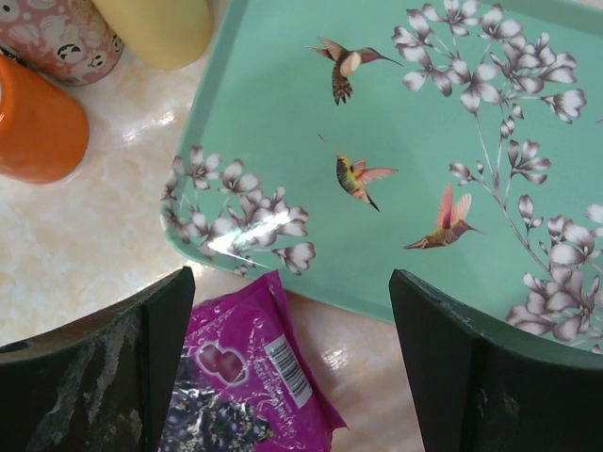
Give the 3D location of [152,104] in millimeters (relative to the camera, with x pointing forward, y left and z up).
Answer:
(330, 134, 112)

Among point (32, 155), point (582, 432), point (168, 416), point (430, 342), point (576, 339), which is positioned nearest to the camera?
point (582, 432)

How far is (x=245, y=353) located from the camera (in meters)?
0.257

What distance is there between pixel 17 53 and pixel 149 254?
0.180 meters

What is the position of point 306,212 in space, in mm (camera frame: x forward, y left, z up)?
(320, -4, 15)

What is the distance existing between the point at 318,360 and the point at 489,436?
0.254 meters

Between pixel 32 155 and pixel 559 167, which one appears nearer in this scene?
pixel 32 155

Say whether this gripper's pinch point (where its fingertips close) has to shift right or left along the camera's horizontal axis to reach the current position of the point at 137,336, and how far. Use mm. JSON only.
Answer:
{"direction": "left", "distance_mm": 39}

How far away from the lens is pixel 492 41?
1.068ft

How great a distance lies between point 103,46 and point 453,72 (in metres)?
0.301

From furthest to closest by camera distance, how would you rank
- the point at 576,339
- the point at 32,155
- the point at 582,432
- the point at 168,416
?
the point at 576,339 > the point at 32,155 > the point at 168,416 > the point at 582,432

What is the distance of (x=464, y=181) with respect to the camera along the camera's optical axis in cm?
31.9

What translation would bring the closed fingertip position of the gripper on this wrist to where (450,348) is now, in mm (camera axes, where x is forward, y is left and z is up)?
(-56, -41, -10)

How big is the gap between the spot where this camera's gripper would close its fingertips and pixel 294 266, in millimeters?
170

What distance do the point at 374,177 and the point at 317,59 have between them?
116 mm

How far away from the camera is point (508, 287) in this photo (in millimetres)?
315

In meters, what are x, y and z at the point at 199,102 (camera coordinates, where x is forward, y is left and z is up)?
(0.317, 0.088, 0.109)

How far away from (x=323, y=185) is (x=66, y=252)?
23.5 cm

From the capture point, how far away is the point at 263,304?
26.7cm

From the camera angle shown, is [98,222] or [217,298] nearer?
[217,298]

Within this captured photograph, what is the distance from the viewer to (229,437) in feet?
0.813

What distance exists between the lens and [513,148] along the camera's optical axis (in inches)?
12.61

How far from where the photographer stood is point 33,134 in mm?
270

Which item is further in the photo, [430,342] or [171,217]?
[171,217]

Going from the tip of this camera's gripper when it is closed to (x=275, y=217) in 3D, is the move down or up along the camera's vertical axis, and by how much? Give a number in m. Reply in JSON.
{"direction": "up", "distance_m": 0.030}

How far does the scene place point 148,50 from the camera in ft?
0.991
